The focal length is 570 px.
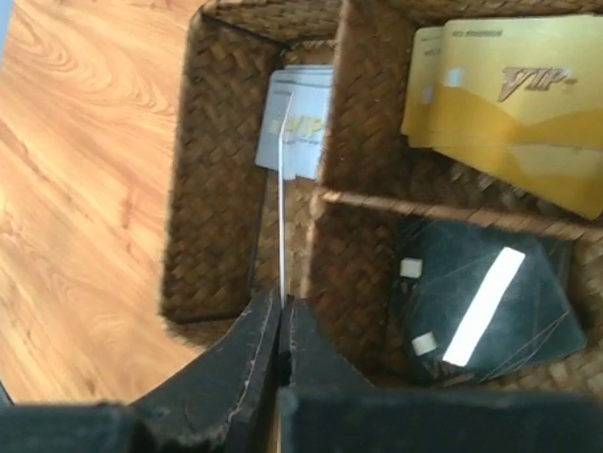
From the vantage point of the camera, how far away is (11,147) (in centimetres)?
64.2

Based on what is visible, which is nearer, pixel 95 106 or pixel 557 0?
pixel 557 0

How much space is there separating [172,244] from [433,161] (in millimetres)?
155

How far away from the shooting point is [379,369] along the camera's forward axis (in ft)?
1.021

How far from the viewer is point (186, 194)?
1.092ft

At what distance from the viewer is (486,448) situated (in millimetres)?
32

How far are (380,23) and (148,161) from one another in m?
0.265

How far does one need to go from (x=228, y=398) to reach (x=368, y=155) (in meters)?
0.212

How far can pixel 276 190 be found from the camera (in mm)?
376

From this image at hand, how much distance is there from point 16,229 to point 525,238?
1.830ft

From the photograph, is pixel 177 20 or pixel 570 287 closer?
pixel 570 287

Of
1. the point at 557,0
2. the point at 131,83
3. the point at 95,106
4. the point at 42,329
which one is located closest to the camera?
the point at 557,0

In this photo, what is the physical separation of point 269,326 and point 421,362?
190 mm

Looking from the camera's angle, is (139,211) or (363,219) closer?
(363,219)

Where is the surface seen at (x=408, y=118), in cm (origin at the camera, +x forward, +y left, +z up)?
(29.2, -5.5, 5.6)

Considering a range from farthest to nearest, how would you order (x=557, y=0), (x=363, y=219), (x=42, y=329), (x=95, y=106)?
(x=42, y=329), (x=95, y=106), (x=363, y=219), (x=557, y=0)

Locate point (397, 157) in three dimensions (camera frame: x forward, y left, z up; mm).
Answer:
(300, -51, 36)

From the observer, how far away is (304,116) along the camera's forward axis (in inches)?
13.75

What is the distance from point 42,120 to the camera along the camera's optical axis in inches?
23.38

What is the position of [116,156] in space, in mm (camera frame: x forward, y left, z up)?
(502, 163, 62)

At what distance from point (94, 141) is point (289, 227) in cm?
25.9

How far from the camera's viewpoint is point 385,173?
0.966 ft

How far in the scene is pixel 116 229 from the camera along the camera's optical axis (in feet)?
1.638
